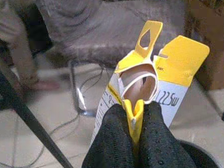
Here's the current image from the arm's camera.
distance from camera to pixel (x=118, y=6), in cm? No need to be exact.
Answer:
94 cm
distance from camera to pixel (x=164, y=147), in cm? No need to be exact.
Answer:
6 cm
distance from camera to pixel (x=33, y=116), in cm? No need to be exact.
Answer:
57 cm
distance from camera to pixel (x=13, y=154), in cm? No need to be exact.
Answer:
95 cm
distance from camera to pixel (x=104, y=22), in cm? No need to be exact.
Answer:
86 cm
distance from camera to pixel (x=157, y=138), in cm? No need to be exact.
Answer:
7 cm
